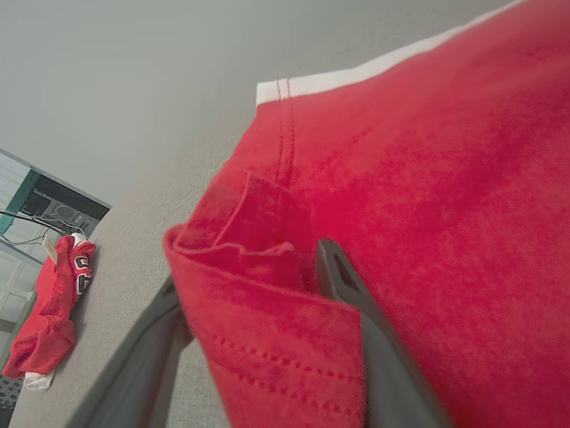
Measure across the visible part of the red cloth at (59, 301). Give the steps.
Actual size ~ 16.8 cm
Edge pixels: (32, 371), (83, 241)
Apparent size = sqrt((83 - 32)**2 + (371 - 241)**2) = 140 px
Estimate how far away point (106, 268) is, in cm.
37.1
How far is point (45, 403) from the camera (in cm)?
32.5
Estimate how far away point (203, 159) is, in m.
0.313
